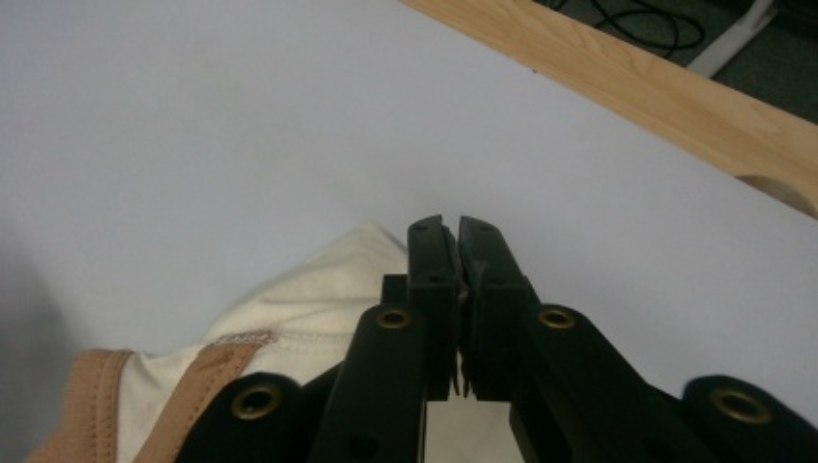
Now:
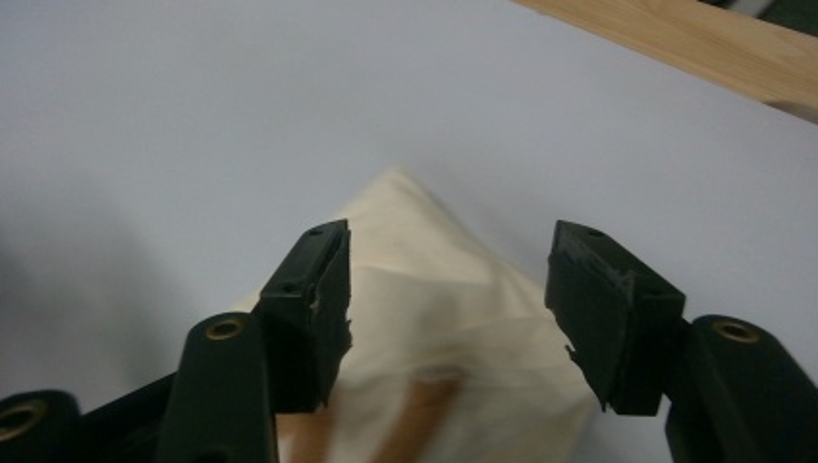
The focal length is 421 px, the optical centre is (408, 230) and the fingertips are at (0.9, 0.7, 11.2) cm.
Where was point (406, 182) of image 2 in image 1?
[374, 233]
